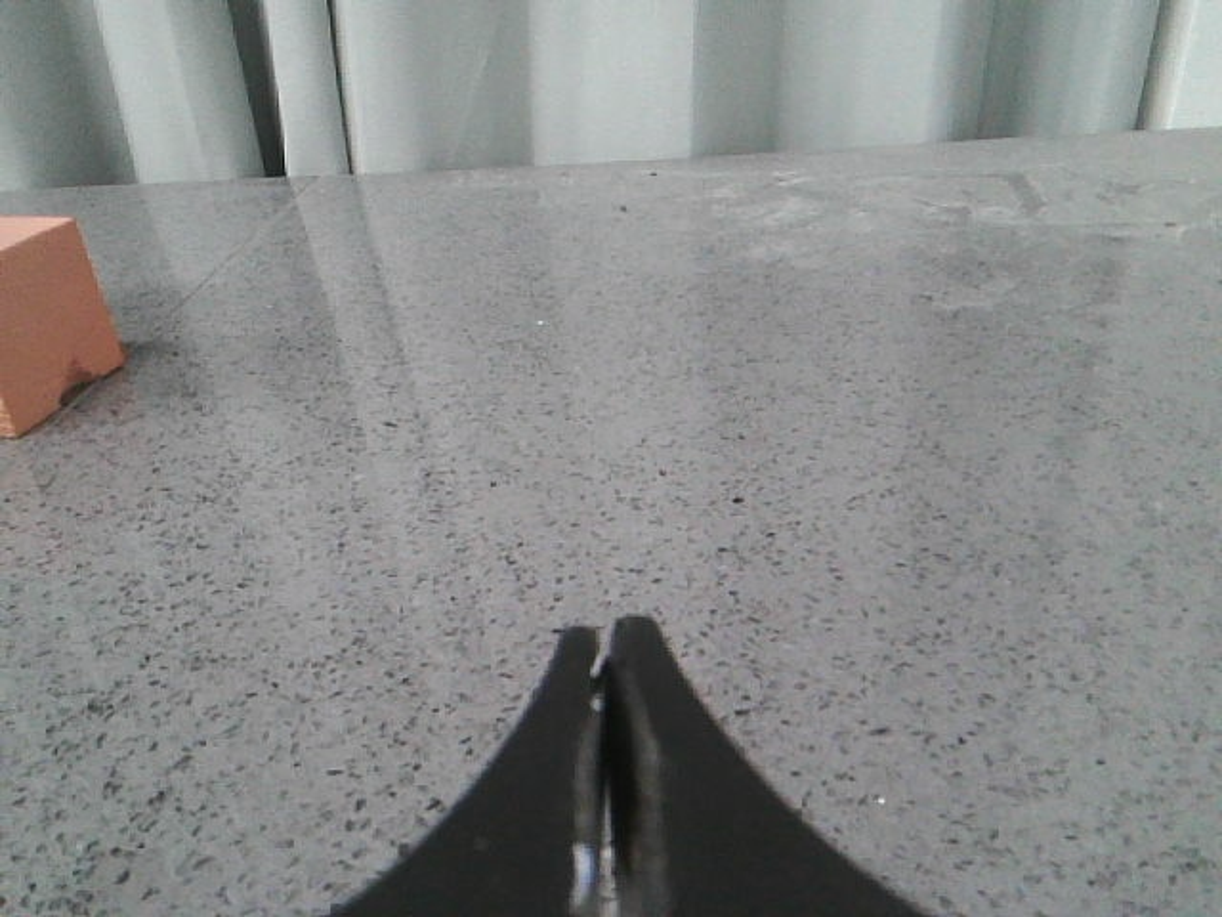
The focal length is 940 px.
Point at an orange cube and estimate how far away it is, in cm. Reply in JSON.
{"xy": [58, 329], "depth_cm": 34.4}
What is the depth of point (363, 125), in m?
0.62
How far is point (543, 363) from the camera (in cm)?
36.2
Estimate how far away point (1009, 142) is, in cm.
61.5
